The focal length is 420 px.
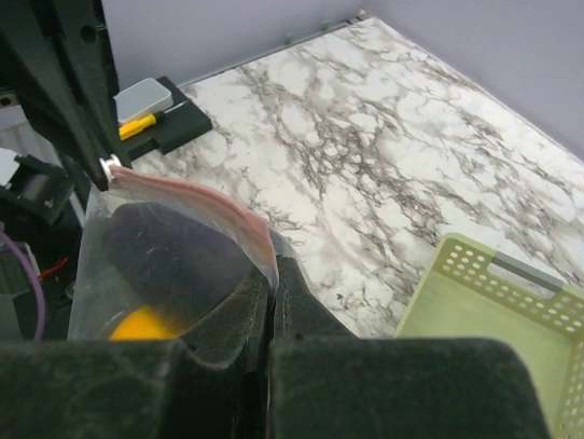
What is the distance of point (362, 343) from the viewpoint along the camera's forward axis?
0.111 feet

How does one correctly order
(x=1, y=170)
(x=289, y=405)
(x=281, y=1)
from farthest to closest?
(x=281, y=1), (x=1, y=170), (x=289, y=405)

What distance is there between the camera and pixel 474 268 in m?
0.538

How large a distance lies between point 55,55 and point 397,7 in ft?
2.872

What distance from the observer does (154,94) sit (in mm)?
731

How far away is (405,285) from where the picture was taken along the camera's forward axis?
57.7 centimetres

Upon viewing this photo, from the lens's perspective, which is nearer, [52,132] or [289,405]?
[289,405]

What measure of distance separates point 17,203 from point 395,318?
1.557 feet

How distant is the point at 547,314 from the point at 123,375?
602 mm

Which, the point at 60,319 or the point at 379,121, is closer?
the point at 60,319

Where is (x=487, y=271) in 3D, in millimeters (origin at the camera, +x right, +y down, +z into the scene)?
(247, 65, 530)

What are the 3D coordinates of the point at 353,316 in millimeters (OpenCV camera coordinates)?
(81, 126, 551)

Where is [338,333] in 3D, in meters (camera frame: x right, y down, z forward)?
(0.009, 0.022, 0.080)

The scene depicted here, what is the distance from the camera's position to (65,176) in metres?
0.528

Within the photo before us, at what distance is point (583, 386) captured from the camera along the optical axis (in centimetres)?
45.7

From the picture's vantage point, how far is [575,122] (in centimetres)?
70.4

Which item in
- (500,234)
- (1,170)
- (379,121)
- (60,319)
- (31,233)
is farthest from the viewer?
(379,121)

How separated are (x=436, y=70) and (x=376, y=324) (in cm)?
56.8

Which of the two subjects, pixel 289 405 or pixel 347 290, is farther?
pixel 347 290

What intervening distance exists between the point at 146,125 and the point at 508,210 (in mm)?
602

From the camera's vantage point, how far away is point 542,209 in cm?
65.2

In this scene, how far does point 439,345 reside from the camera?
33 mm

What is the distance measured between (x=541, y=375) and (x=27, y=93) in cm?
58.6
